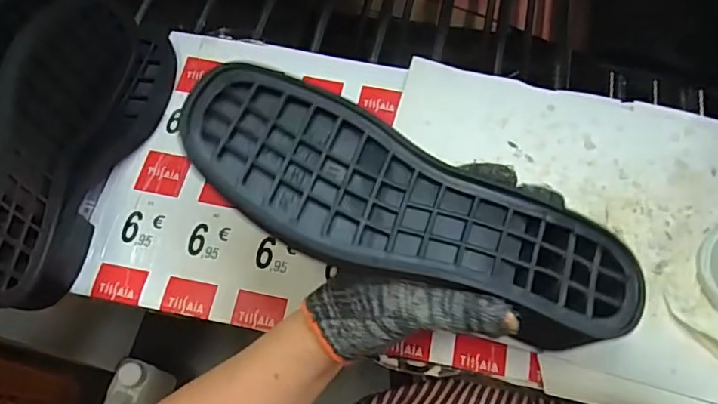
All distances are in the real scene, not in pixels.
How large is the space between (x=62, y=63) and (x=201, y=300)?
215 mm

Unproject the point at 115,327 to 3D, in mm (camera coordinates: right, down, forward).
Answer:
(-434, 223, 967)

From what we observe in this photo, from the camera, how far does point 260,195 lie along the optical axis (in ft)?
1.03

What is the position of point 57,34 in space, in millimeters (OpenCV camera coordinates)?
(-232, -129, 418)

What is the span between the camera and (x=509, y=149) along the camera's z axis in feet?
1.55

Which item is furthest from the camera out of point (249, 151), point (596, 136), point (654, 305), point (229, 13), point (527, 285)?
point (229, 13)

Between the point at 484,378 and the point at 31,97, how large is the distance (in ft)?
1.25

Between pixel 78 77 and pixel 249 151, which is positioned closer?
pixel 249 151

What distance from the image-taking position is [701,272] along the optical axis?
16.87 inches

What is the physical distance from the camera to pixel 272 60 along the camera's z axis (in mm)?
512

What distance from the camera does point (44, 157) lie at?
39.1cm

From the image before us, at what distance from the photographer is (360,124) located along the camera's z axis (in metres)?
0.34

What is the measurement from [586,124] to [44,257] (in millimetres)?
447

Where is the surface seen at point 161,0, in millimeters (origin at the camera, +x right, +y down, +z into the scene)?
(-216, -220, 593)

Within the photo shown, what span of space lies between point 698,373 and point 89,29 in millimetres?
548

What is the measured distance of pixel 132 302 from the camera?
16.46 inches

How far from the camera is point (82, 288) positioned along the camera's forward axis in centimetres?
42.9

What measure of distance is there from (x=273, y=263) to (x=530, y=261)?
20.7 centimetres

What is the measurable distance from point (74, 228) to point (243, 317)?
146 mm

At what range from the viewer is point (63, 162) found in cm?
41.6

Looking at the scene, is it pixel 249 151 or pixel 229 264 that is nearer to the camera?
pixel 249 151

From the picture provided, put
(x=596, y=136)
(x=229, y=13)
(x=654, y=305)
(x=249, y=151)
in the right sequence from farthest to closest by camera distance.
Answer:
1. (x=229, y=13)
2. (x=596, y=136)
3. (x=654, y=305)
4. (x=249, y=151)

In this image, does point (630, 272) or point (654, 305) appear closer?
point (630, 272)
